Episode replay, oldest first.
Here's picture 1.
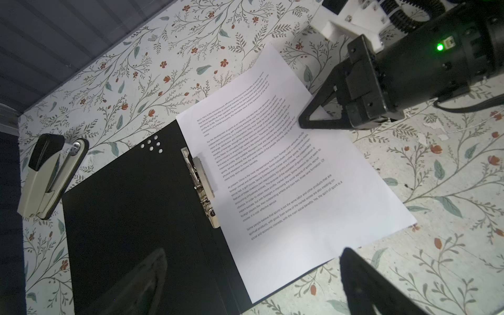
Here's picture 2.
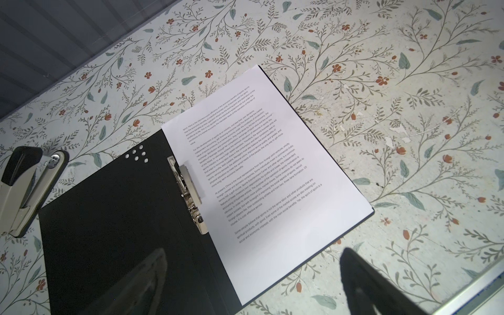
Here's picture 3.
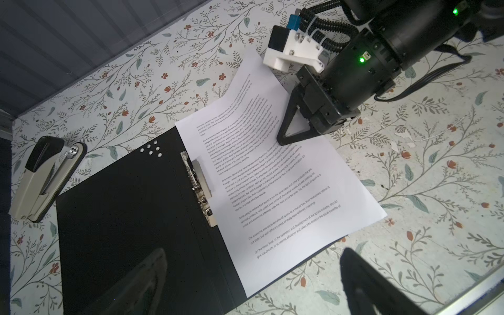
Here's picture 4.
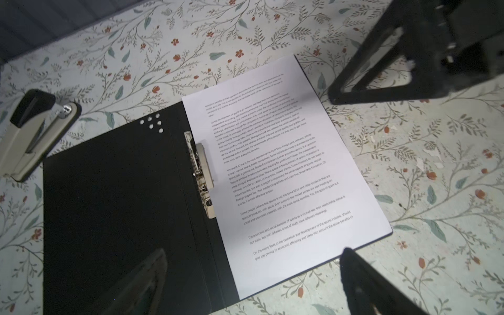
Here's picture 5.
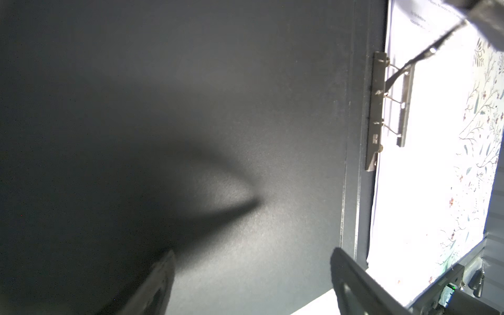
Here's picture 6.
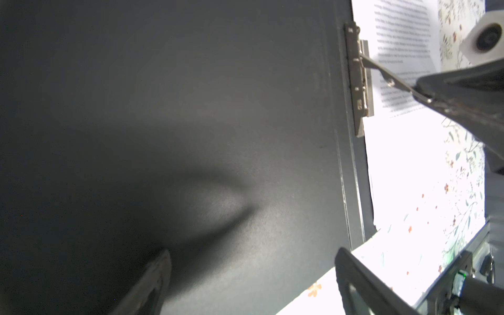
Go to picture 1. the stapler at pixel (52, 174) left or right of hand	Left.
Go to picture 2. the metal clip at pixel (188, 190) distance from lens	29 centimetres.
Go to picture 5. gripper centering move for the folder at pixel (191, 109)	3 centimetres to the left, 7 centimetres up.
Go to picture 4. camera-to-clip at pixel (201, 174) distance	28 centimetres.
